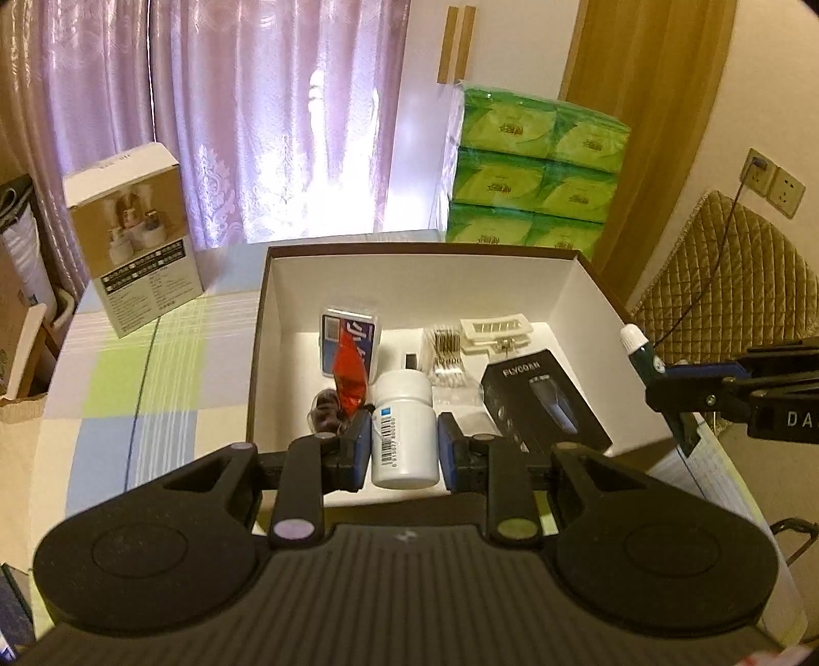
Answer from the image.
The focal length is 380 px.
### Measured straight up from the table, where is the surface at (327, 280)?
75 mm

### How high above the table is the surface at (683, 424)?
184 mm

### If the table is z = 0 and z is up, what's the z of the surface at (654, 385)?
192 mm

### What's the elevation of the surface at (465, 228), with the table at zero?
46 mm

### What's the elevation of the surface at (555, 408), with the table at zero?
46 mm

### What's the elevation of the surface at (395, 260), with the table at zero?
98 mm

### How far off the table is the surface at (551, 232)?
60 mm

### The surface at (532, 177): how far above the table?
141 mm

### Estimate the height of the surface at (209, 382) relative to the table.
0 mm

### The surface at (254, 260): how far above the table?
0 mm

